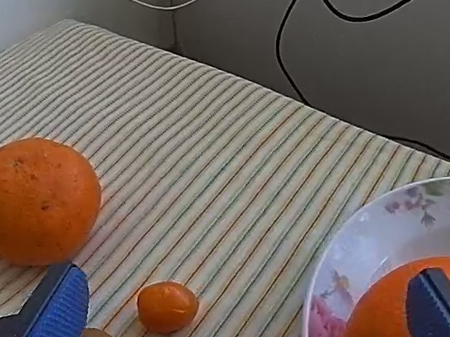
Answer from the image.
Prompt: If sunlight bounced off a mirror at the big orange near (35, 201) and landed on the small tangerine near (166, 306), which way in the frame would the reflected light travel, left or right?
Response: Right

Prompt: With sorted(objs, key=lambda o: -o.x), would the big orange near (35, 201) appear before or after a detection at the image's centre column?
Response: After

